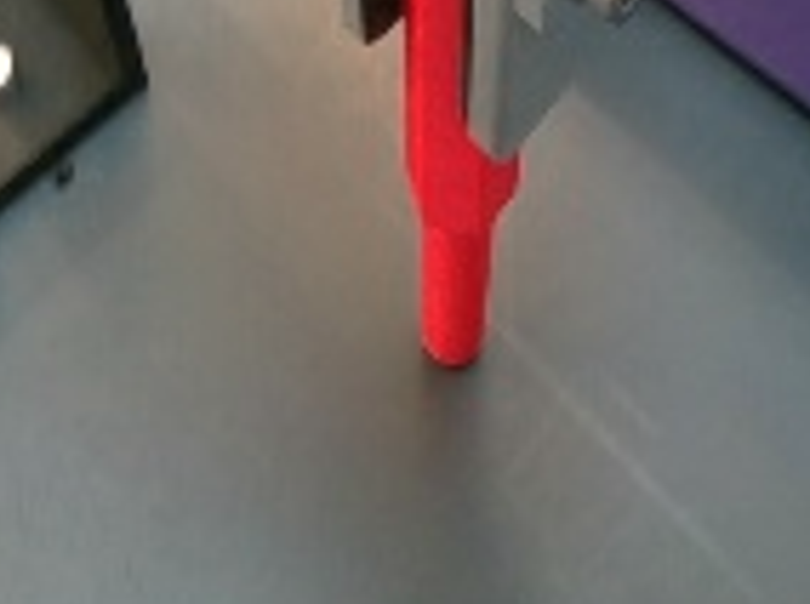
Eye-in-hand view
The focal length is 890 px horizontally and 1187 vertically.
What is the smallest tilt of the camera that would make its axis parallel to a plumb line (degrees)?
about 30 degrees

